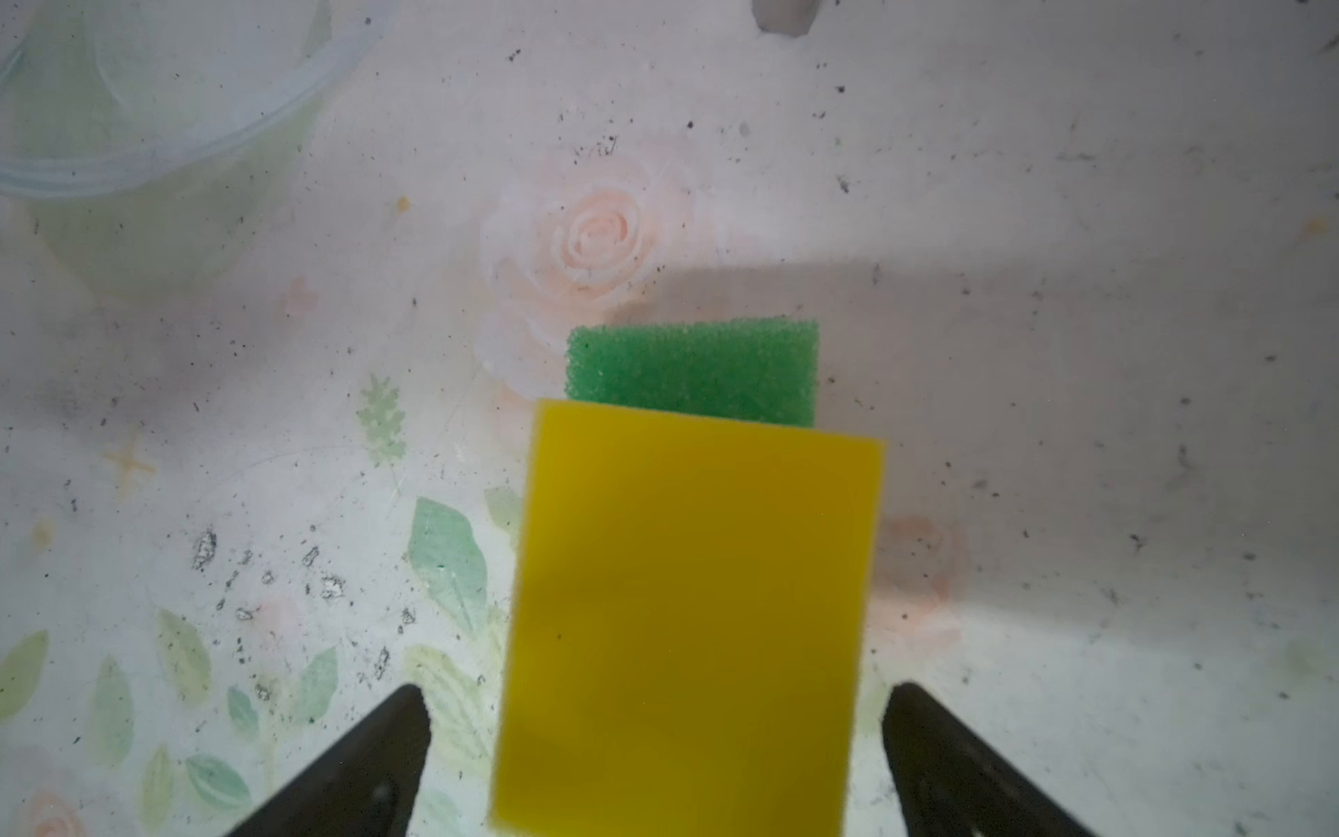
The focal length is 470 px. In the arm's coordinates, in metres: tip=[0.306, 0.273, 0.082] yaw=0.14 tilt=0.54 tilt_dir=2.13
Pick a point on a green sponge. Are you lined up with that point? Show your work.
Green sponge: at (741, 367)
Going straight down, the gripper lands at: (651, 711)
Gap right in the picture ≈ 0.017 m
Gap up in the picture ≈ 0.068 m
Picture right, in the arm's axes = (cos(yaw), sin(yaw)) = (cos(0.14), sin(0.14)) = (0.990, 0.140)
Picture up, in the arm's axes = (-sin(yaw), cos(yaw)) = (-0.140, 0.990)
Move = gap right * picture right + gap up * picture up = 0.017 * (0.990, 0.140) + 0.068 * (-0.140, 0.990) = (0.007, 0.070) m
New position = tip + move = (0.306, 0.273) + (0.007, 0.070) = (0.313, 0.343) m
Length of the move = sqrt(0.007^2 + 0.070^2) = 0.070 m
Lined up (within 0.02 m)? 0.070 >= 0.02, so no
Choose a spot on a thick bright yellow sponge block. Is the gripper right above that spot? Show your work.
Thick bright yellow sponge block: at (699, 533)
Going straight down, the gripper lands at: (651, 711)
Gap right in the picture ≈ 0.010 m
Gap up in the picture ≈ 0.033 m
Picture right, in the arm's axes = (cos(yaw), sin(yaw)) = (cos(0.14), sin(0.14)) = (0.990, 0.140)
Picture up, in the arm's axes = (-sin(yaw), cos(yaw)) = (-0.140, 0.990)
Move = gap right * picture right + gap up * picture up = 0.010 * (0.990, 0.140) + 0.033 * (-0.140, 0.990) = (0.005, 0.034) m
New position = tip + move = (0.306, 0.273) + (0.005, 0.034) = (0.311, 0.307) m
Length of the move = sqrt(0.005^2 + 0.034^2) = 0.034 m
Lined up (within 0.02 m)? 0.034 >= 0.02, so no
